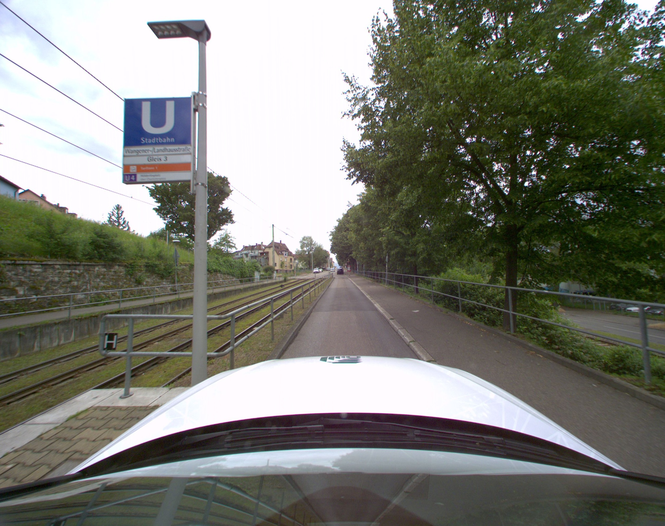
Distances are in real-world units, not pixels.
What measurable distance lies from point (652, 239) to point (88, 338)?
1541 centimetres

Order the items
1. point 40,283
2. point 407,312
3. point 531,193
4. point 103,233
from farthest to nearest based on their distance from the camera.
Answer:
point 103,233, point 40,283, point 407,312, point 531,193

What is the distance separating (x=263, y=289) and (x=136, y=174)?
27.7 m

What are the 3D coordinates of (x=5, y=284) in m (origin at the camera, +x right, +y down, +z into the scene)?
(-12.65, 0.85, 9.48)

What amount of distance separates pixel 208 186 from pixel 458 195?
8591 millimetres

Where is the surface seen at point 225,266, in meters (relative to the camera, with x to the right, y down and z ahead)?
(-12.38, 0.52, 27.52)

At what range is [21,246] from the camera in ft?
33.5

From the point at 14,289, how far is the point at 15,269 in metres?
0.80

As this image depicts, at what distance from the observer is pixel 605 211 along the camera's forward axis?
5.20 metres

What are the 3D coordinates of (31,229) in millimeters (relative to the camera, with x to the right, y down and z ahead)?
(-13170, -1374, 10706)

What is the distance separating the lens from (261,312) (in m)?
14.0

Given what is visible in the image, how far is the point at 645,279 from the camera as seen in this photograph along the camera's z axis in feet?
15.2

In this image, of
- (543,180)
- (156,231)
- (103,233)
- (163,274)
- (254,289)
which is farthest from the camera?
(156,231)

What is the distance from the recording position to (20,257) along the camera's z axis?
1020 cm

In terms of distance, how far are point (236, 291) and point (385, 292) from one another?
1518 centimetres

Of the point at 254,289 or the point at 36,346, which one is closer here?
the point at 36,346

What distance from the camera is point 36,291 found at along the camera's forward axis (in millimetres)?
10388

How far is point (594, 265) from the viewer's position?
4.56 meters

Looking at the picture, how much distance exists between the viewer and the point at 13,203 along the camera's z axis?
43.7 feet

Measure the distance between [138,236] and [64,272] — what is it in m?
8.87

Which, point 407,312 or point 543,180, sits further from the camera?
point 407,312

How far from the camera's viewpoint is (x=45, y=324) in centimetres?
820
